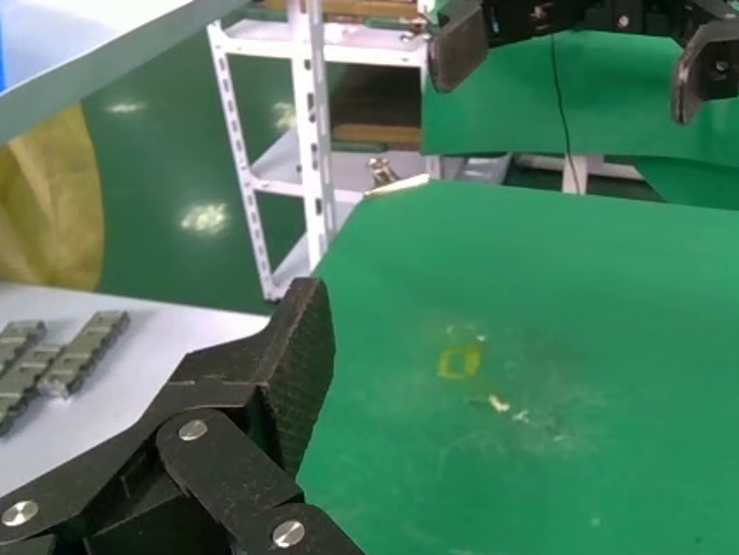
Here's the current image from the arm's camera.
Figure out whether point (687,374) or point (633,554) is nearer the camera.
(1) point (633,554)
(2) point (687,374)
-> 1
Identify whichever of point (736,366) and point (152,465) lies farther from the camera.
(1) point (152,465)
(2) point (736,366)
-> 2
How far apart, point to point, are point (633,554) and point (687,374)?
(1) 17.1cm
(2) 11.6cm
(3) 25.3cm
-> 1
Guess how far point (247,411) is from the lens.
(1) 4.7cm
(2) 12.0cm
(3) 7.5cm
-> 2
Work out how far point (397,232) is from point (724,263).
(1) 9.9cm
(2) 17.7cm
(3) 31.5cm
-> 3
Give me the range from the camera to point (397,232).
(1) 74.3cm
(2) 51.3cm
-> 1
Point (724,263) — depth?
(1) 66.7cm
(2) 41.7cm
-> 1
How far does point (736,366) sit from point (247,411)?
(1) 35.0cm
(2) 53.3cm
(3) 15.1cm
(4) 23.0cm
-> 2
